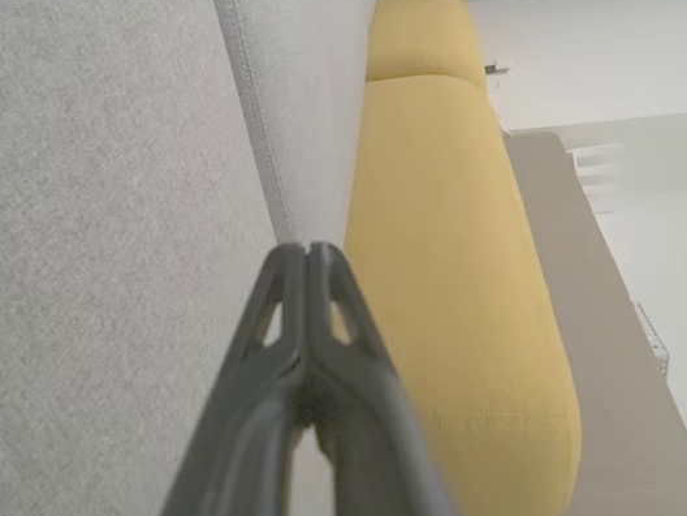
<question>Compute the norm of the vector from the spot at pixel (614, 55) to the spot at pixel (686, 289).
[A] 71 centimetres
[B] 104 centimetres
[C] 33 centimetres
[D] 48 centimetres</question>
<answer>[B] 104 centimetres</answer>
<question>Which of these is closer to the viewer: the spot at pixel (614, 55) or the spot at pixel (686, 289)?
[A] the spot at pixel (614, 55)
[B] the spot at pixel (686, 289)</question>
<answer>[B] the spot at pixel (686, 289)</answer>
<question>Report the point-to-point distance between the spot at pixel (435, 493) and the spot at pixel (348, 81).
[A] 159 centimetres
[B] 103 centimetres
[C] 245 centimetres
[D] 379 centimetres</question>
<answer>[B] 103 centimetres</answer>
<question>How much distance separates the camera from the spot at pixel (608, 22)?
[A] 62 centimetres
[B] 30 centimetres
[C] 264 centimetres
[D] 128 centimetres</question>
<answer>[C] 264 centimetres</answer>
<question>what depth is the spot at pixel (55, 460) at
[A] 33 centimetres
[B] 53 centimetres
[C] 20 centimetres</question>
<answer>[C] 20 centimetres</answer>
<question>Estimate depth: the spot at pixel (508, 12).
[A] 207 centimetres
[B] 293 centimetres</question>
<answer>[B] 293 centimetres</answer>
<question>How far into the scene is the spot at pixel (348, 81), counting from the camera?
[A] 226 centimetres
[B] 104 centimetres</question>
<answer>[B] 104 centimetres</answer>
